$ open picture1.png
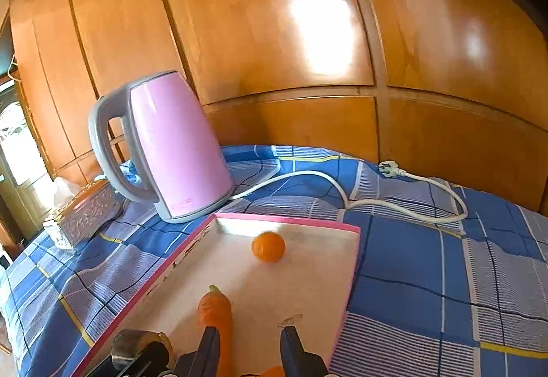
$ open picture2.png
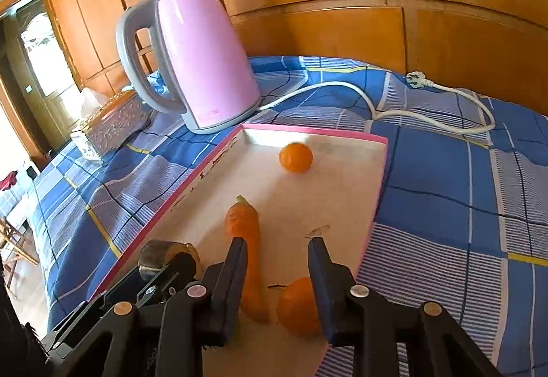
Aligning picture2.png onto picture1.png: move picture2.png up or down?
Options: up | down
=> down
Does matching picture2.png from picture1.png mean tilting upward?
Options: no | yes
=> no
